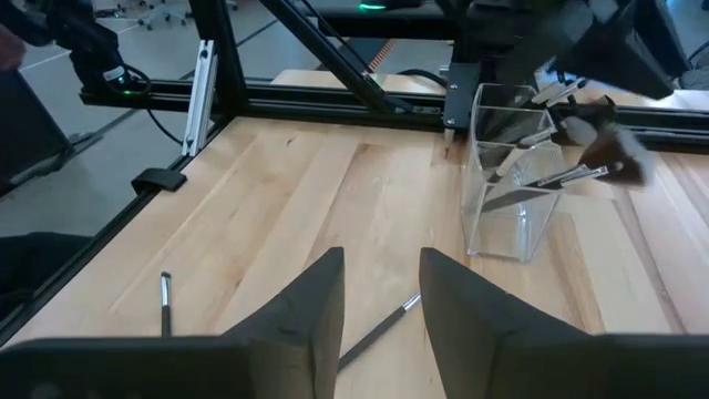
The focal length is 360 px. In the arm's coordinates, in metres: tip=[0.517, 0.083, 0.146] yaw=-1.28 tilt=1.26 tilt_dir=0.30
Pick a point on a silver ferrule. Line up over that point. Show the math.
Silver ferrule: pixel (407, 306)
Going straight down, the gripper lands: below the image
Gap right in the image ≈ 0.025 m
Gap up in the image ≈ 0.088 m
Image right, in the arm's axes = (cos(yaw), sin(yaw)) = (cos(-1.28), sin(-1.28)) = (0.287, -0.958)
Image up, in the arm's axes = (-sin(yaw), cos(yaw)) = (0.958, 0.287)
Move = gap right × image right + gap up × image up = 0.025 × (0.287, -0.958) + 0.088 × (0.958, 0.287) = (0.091, 0.001) m
New position = tip + move = (0.517, 0.083) + (0.091, 0.001) = (0.608, 0.084) m
Length of the move = √(0.091² + 0.001²) = 0.091 m
Lined up already (within 0.02 m)? 0.091 ≥ 0.02, so no
